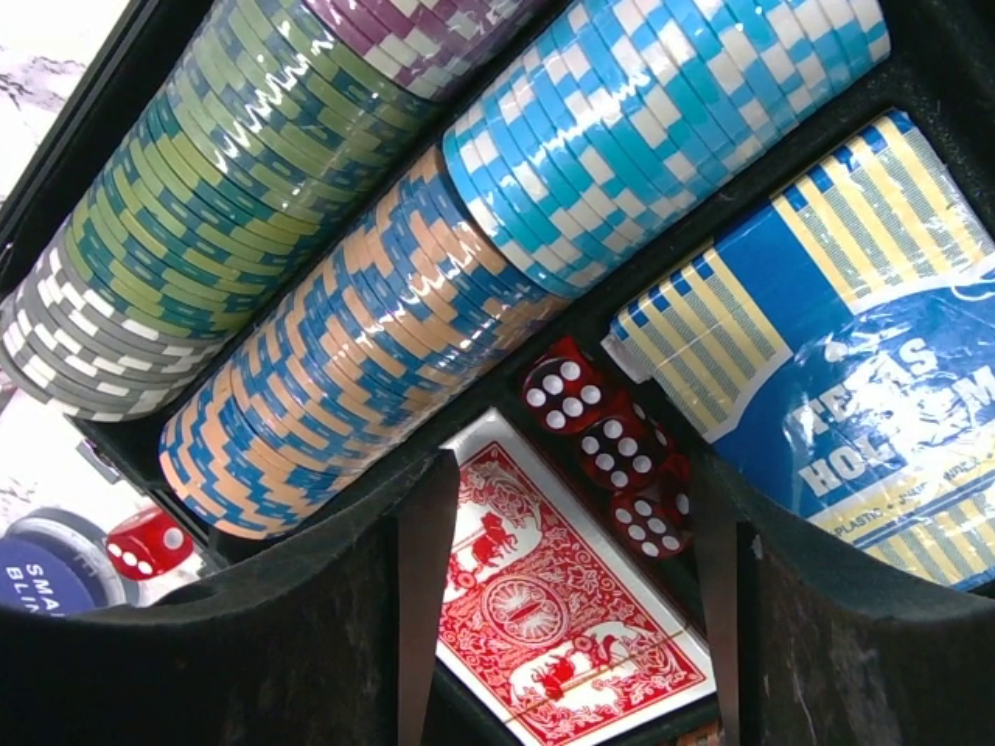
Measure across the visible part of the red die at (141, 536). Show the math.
Real span ≈ 2.0 cm
Edges: (129, 518), (165, 572)
Span in pixels = √((165 − 129)² + (572 − 518)²) = 65 px
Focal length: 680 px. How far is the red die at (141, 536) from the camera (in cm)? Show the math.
Distance from the camera = focal length × real span / span in pixels = 680 × 2.0 / 65 = 20.9 cm
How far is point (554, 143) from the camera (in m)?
0.105
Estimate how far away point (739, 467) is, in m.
0.141
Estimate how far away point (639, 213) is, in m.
0.112
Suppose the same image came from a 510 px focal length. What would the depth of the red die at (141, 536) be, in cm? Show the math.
Distance from the camera = focal length × real span / span in pixels = 510 × 2.0 / 65 = 15.7 cm
